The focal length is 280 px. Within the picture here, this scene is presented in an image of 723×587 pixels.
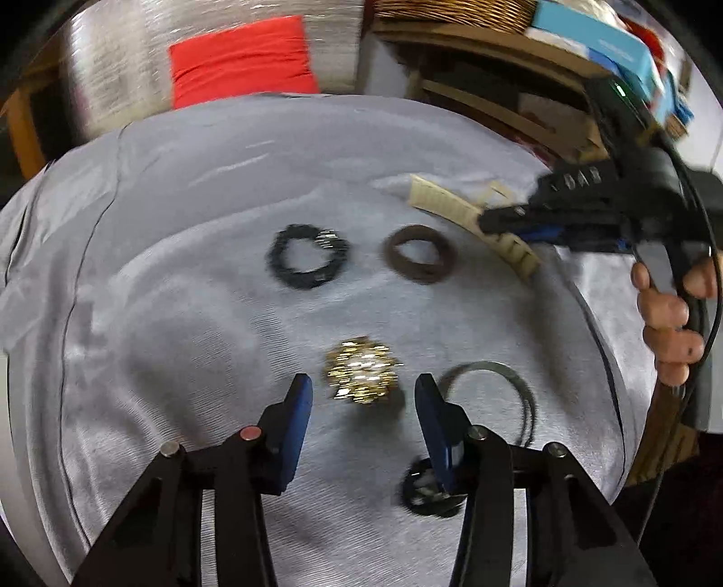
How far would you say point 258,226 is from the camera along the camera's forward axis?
20.1 centimetres

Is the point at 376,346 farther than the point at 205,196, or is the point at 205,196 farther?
the point at 205,196

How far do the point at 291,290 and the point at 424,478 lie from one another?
13.0 centimetres

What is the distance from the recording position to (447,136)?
1.134 ft

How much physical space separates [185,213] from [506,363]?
0.29 metres

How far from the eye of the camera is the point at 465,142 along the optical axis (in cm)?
34.4

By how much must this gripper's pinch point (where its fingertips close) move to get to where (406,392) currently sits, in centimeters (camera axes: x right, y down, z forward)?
(2.4, 0.8, 0.7)

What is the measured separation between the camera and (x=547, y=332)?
0.515 ft

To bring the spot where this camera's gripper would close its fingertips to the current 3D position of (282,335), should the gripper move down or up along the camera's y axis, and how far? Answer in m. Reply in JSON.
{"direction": "up", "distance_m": 0.020}

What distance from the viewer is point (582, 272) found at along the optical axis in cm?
19.1

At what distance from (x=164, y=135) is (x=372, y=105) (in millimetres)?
409

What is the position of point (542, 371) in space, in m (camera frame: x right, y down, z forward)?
(0.114, 0.039, 0.144)

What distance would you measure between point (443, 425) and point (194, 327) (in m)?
0.15

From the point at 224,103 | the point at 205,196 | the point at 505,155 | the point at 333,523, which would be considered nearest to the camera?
the point at 333,523

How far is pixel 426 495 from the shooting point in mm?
104

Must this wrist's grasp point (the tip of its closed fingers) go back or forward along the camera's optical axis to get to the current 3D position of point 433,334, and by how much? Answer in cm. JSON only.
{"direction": "forward", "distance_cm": 2.6}

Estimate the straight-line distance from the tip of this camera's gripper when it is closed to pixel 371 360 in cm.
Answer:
1.5

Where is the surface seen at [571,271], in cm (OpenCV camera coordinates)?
(18.4, -3.3, 18.9)

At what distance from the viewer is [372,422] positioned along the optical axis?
128 millimetres

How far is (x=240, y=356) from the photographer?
0.14m

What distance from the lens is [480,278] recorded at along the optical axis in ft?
0.59

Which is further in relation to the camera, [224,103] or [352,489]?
[224,103]

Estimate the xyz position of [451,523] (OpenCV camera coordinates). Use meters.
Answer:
(0.044, 0.104, 0.100)

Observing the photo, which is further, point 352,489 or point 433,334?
point 433,334

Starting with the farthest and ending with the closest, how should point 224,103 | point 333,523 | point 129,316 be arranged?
point 224,103 → point 129,316 → point 333,523

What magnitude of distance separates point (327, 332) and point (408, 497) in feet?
0.32

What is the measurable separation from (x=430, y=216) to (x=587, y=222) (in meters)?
0.14
